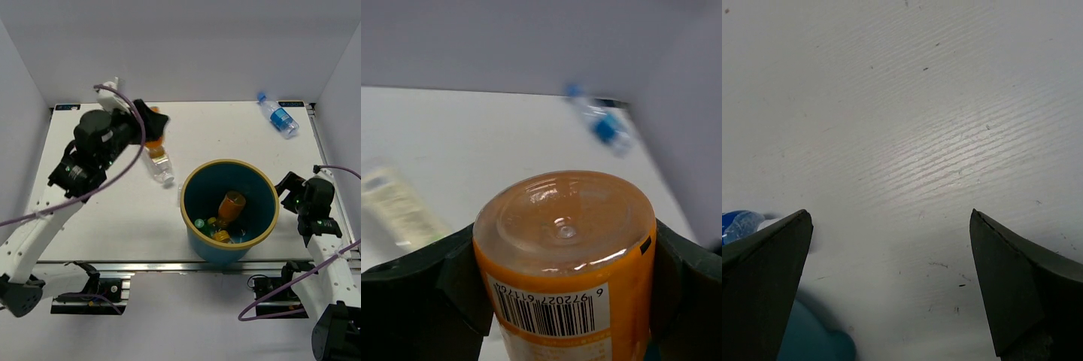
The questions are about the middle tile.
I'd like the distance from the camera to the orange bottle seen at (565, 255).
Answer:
87 millimeters from the camera.
